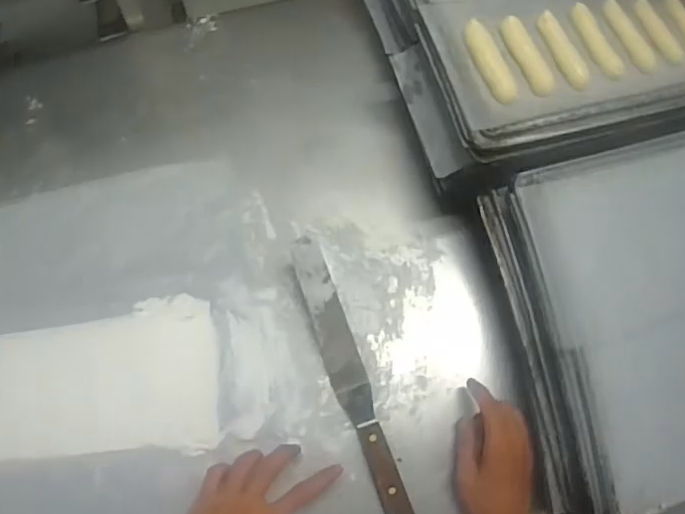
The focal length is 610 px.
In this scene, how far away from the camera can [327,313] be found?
0.602 m

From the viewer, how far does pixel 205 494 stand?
50.2 centimetres

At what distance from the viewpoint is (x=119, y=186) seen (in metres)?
0.653

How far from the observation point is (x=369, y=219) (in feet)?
2.185

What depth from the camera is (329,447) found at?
587 mm

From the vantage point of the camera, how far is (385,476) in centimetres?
55.7

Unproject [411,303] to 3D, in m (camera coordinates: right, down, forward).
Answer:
(0.073, 0.049, 0.640)

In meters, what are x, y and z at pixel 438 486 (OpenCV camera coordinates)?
(0.101, 0.229, 0.573)

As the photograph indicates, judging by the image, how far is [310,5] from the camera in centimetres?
76.3

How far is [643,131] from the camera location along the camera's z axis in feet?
1.830

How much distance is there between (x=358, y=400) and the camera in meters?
0.596

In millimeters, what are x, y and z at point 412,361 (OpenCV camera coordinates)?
(73, 107, 614)
